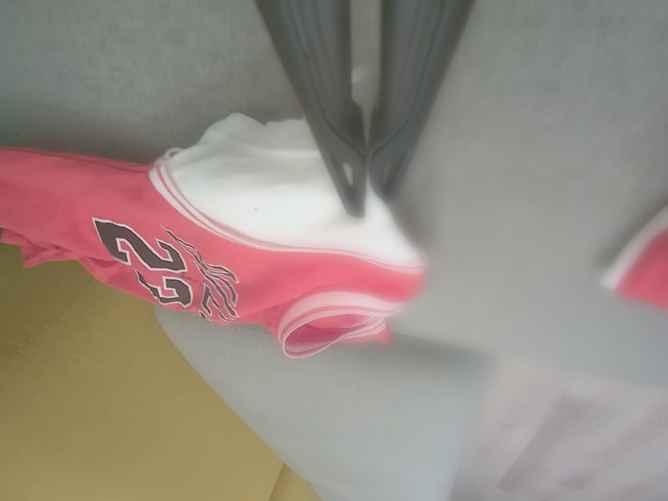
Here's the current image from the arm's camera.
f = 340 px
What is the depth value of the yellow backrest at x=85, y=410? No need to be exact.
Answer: It's about 24 inches away.
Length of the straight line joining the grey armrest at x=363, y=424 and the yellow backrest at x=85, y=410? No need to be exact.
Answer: Looks like 18 inches.
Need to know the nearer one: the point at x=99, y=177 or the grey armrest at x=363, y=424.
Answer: The nearer one is the point at x=99, y=177.
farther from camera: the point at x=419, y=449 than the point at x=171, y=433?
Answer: No.
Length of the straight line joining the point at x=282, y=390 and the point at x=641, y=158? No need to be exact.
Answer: I get 22 inches.
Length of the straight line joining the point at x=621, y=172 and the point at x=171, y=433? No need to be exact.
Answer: Roughly 36 inches.
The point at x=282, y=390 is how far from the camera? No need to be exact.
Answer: It's 22 inches away.
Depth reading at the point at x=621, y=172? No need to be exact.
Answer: It's roughly 5 inches from the lens.
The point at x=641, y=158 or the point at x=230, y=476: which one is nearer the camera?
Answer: The point at x=641, y=158 is in front.
